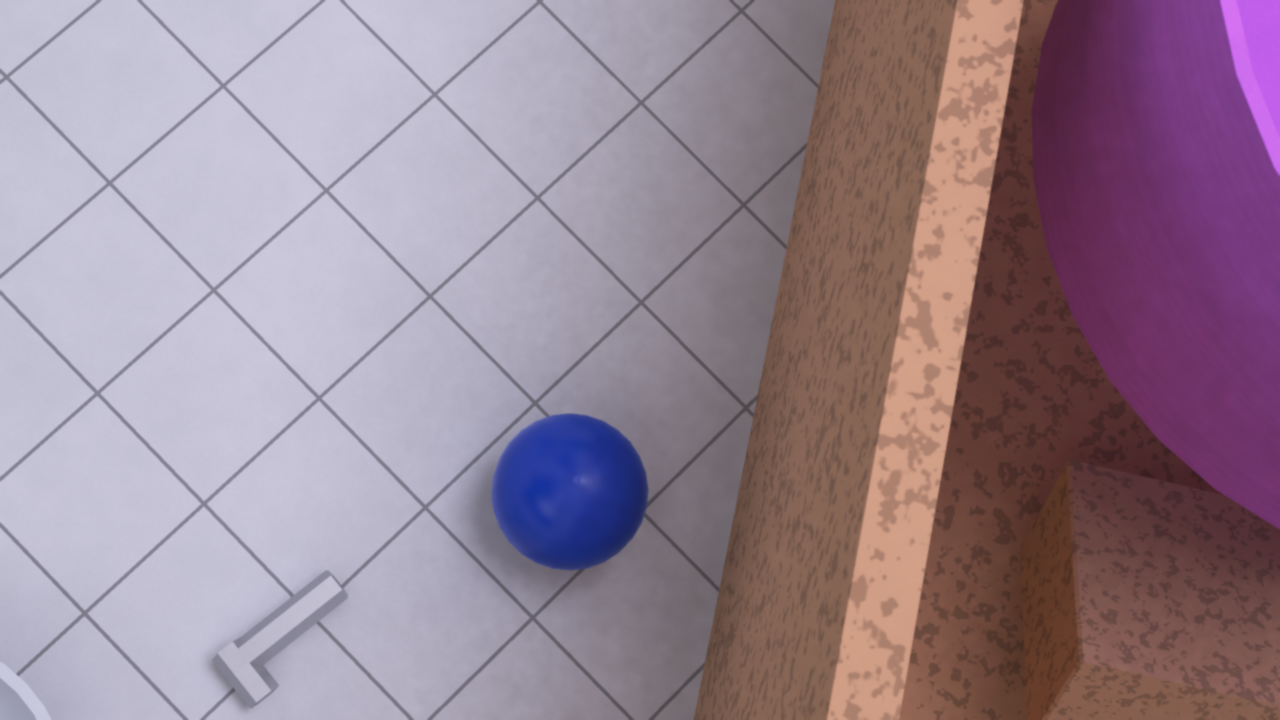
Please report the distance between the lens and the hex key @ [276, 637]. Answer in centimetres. 50.3 cm
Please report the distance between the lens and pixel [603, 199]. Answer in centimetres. 54.6 cm
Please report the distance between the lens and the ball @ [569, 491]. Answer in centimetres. 48.8 cm
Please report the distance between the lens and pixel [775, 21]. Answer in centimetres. 56.3 cm
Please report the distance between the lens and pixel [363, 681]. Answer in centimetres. 51.1 cm
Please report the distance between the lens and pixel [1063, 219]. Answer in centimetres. 44.4 cm
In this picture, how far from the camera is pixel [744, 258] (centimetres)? 54.7 cm
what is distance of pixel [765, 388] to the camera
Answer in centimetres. 52.7 cm
